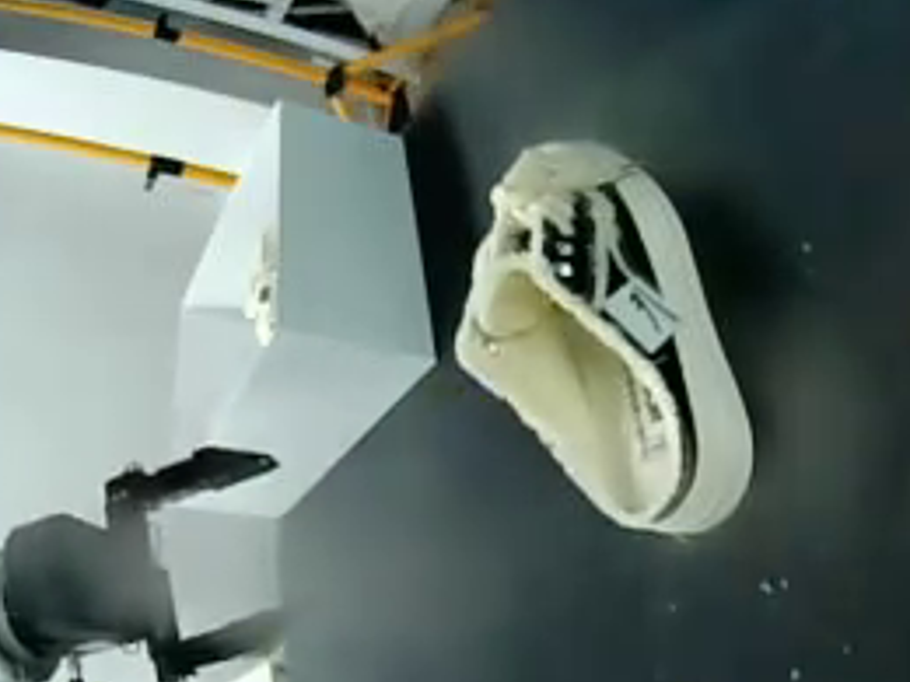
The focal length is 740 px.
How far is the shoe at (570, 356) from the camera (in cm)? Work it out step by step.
Real span ≈ 11.8 cm
Endpoints: (485, 386), (704, 310)
Span in pixels = √((704 − 485)² + (386 − 310)²) = 232 px
Depth = focal length × real span ÷ span in pixels = 740 × 11.8 ÷ 232 = 37.6 cm
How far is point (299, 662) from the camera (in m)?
0.792
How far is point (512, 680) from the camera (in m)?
0.466
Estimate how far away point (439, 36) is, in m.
1.984
